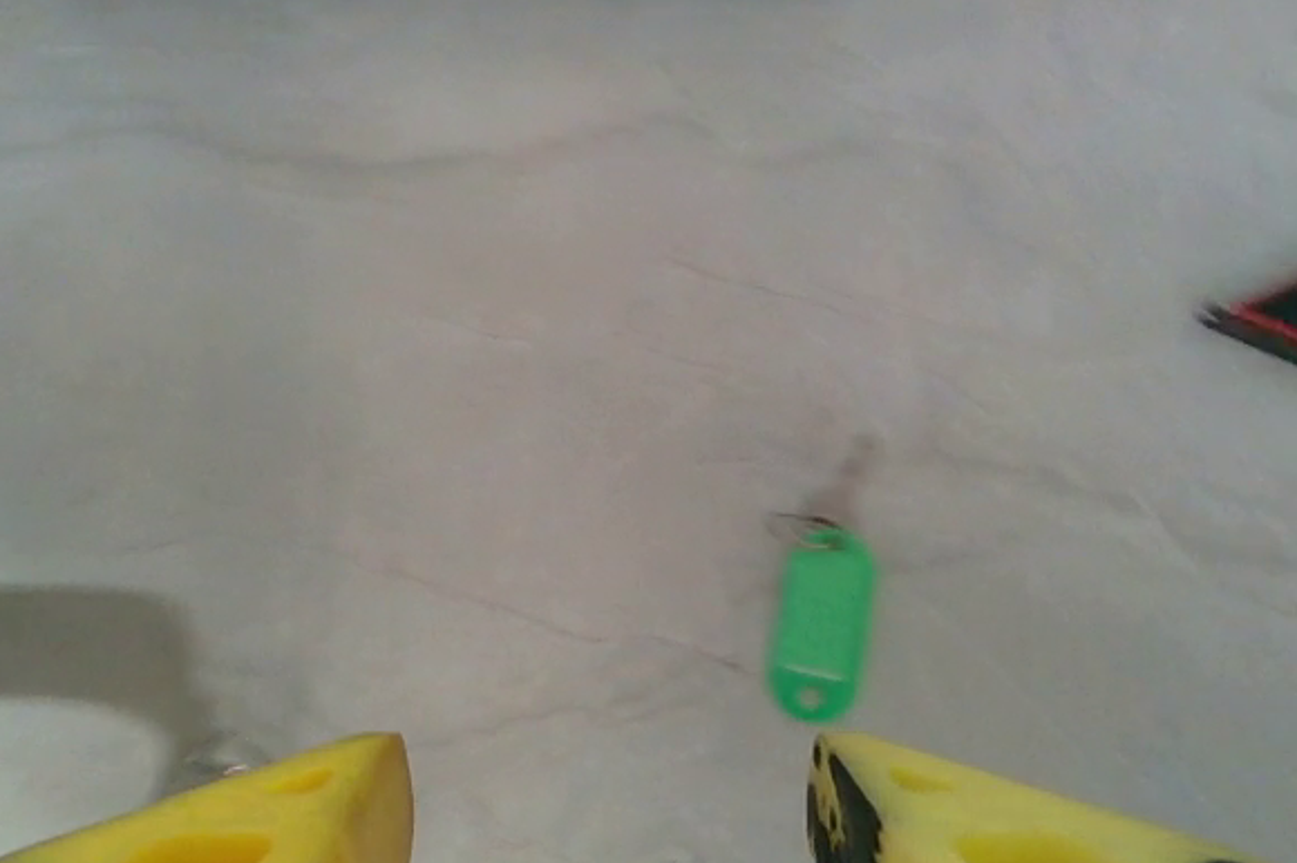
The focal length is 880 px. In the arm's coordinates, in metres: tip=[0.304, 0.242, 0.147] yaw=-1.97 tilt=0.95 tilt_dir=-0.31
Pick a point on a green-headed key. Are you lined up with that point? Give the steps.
Green-headed key: pixel (821, 620)
Going straight down, the gripper lands at: (673, 854)
Error right in the picture ≈ 0.041 m
Error up in the picture ≈ 0.053 m
Picture right, in the arm's axes = (cos(yaw), sin(yaw)) = (cos(-1.97), sin(-1.97)) = (-0.389, -0.921)
Picture up, in the arm's axes = (-sin(yaw), cos(yaw)) = (0.921, -0.389)
Move = error right × picture right + error up × picture up = 0.041 × (-0.389, -0.921) + 0.053 × (0.921, -0.389) = (0.033, -0.058) m
Goal = tip + move = (0.304, 0.242) + (0.033, -0.058) = (0.337, 0.184) m
Distance to move = √(0.033² + (-0.058)²) = 0.067 m
Lined up (within 0.02 m)? 0.067 ≥ 0.02, so no
